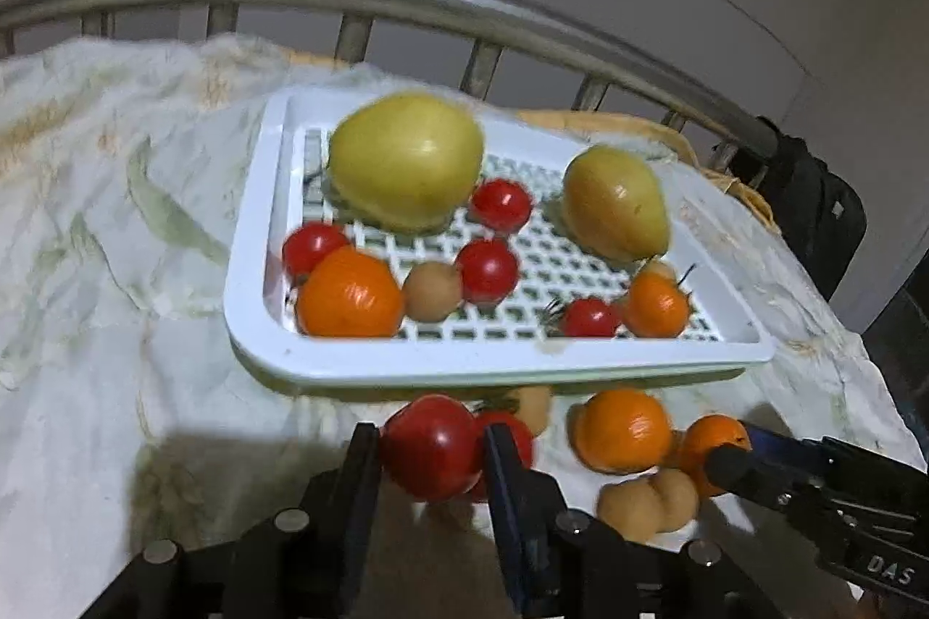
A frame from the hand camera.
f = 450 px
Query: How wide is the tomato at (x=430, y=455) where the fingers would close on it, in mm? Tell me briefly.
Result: About 28 mm across.
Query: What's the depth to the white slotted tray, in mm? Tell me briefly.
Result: Depth: 156 mm.
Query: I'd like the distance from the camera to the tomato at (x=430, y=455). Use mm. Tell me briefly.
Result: Roughly 114 mm.
